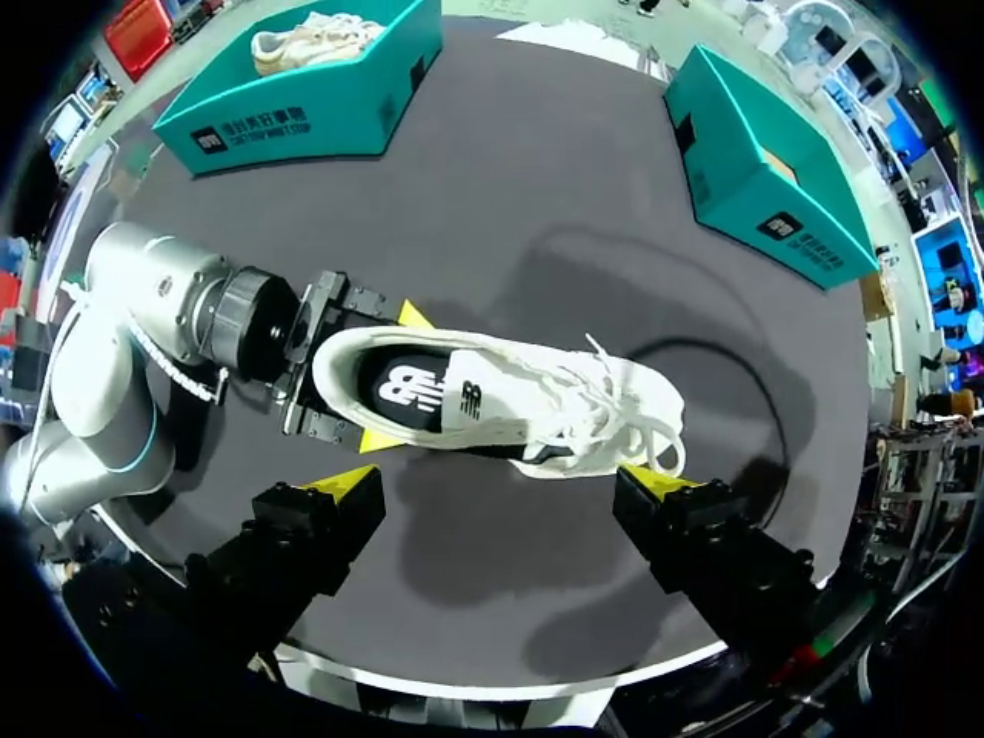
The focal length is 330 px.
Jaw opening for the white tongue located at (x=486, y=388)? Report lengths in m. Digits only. 0.038
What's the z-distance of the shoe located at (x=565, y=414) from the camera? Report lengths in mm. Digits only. 202
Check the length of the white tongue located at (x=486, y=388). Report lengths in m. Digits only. 0.057
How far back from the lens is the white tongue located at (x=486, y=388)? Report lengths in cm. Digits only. 19.4
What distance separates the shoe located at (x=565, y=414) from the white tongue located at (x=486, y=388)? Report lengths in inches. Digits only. 2.1
